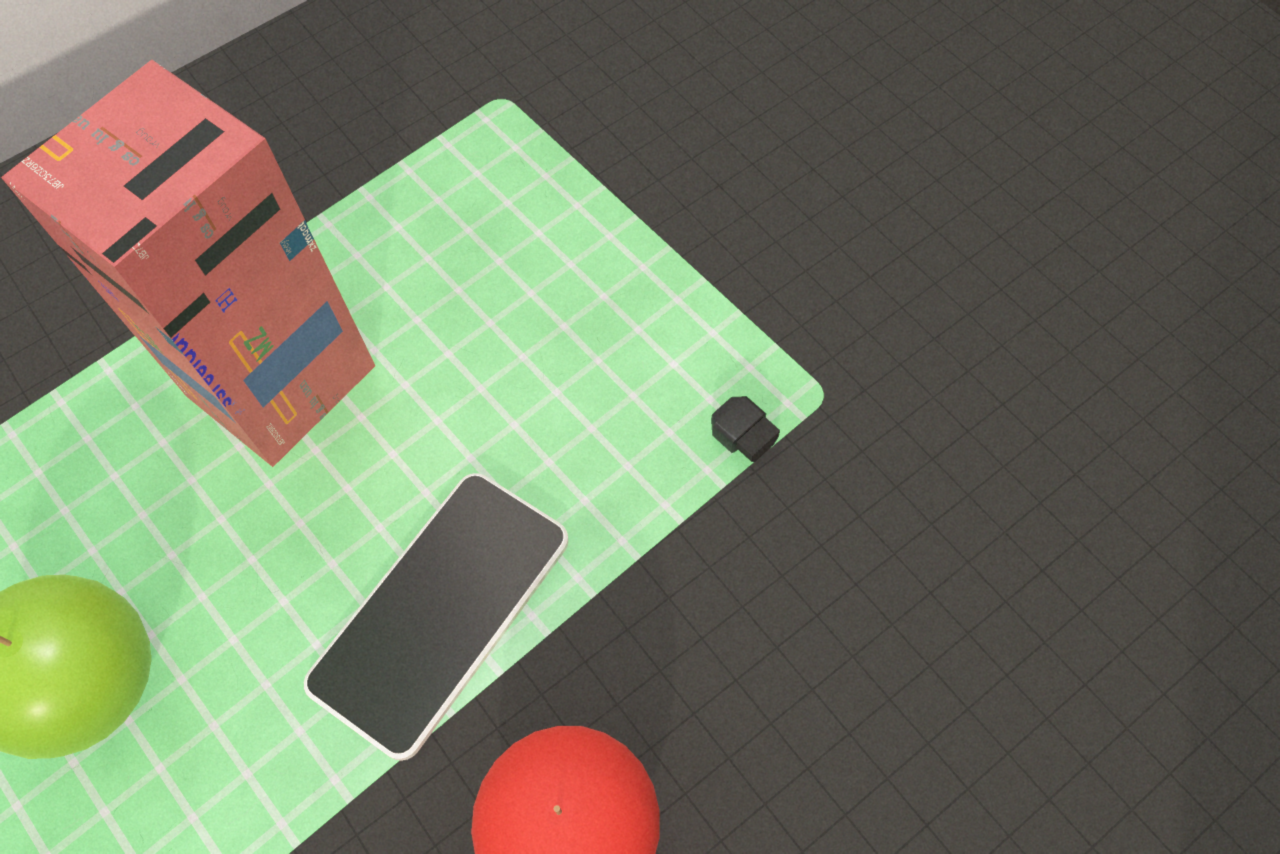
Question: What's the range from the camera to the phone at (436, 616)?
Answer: 21.9in

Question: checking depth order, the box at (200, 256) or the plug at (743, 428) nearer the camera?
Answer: The box

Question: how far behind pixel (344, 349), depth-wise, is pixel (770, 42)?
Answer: 5.4in

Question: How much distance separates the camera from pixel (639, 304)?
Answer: 25.3in

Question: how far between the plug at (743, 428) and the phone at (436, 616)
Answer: 7.3in

